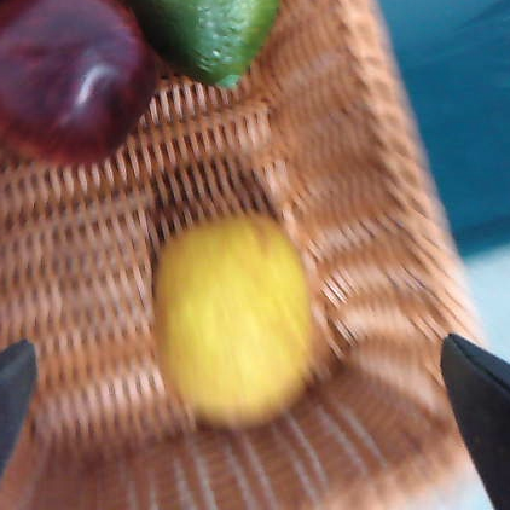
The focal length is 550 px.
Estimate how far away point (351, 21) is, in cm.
18.5
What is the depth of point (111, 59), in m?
0.171
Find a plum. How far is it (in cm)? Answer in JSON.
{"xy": [63, 68], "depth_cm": 16.6}
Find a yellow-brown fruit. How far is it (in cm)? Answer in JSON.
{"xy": [235, 319], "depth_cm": 17.6}
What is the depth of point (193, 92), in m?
0.227
